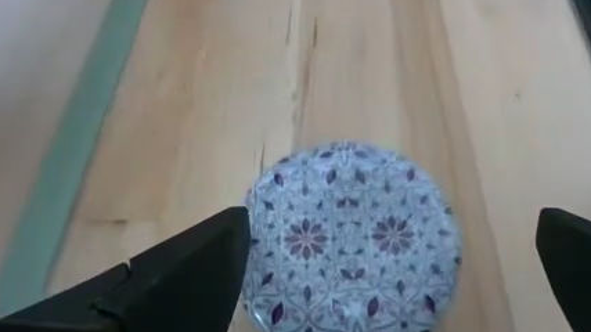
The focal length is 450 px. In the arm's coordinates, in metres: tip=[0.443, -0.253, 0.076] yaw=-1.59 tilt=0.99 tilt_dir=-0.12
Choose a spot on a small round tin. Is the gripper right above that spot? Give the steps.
Small round tin: pixel (352, 257)
Spot straight below the gripper: (389, 240)
Offset right in the image ~ -0.010 m
Offset up in the image ~ -0.004 m
Image right, in the arm's axes = (cos(yaw), sin(yaw)) = (cos(-1.59), sin(-1.59)) = (-0.019, -1.000)
Image up, in the arm's axes = (-sin(yaw), cos(yaw)) = (1.000, -0.019)
Move = offset right * image right + offset up * image up = -0.010 * (-0.019, -1.000) + (-0.004) * (1.000, -0.019) = (-0.004, 0.010) m
Target = tip + move = (0.443, -0.253) + (-0.004, 0.010) = (0.439, -0.243) m
Distance to move = sqrt((-0.004)**2 + 0.010**2) = 0.011 m
Lined up (within 0.02 m)? 0.011 < 0.02, so yes
